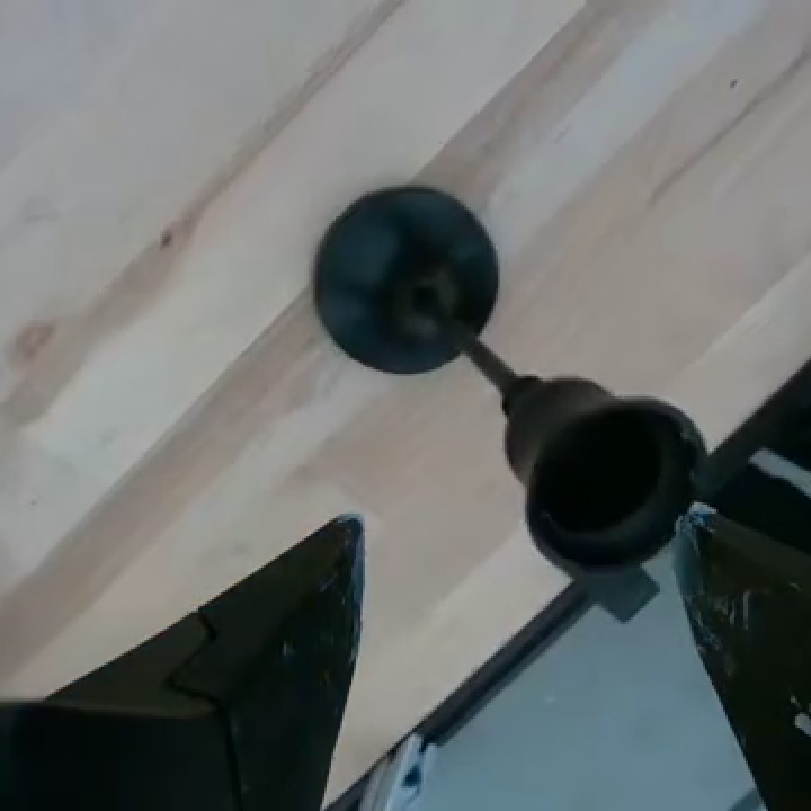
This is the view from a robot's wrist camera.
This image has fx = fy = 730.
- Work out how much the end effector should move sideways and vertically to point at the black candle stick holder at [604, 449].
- right by 1.7 cm and up by 0.6 cm
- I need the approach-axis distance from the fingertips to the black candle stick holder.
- approximately 2.1 cm
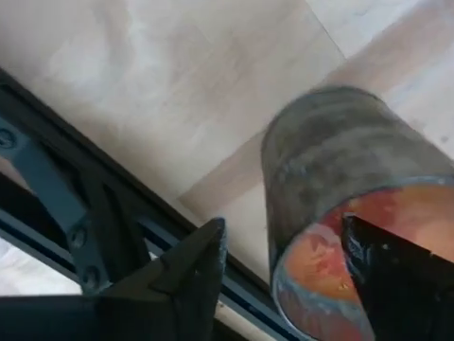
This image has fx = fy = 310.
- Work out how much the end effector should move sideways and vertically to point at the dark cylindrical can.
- right by 2.0 cm and up by 2.6 cm
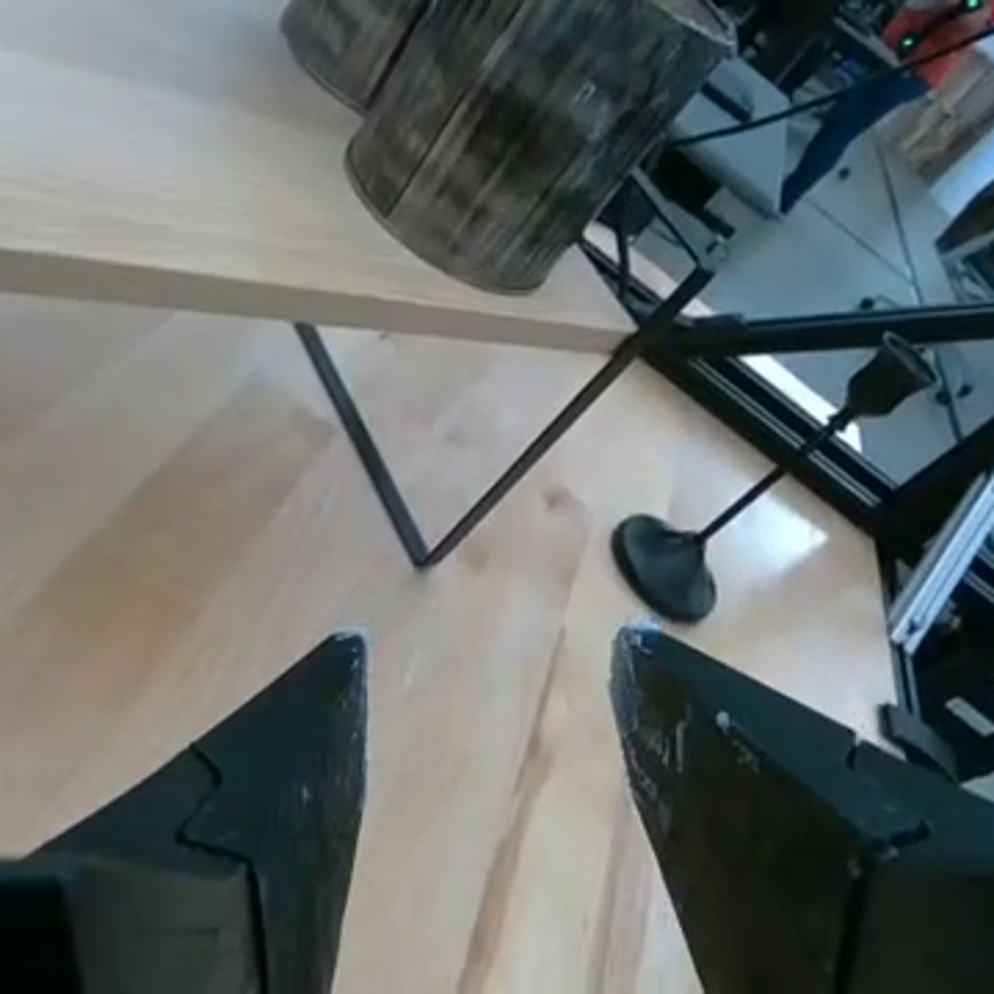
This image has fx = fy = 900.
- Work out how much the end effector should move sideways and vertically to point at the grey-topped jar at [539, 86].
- right by 2.4 cm and up by 7.8 cm
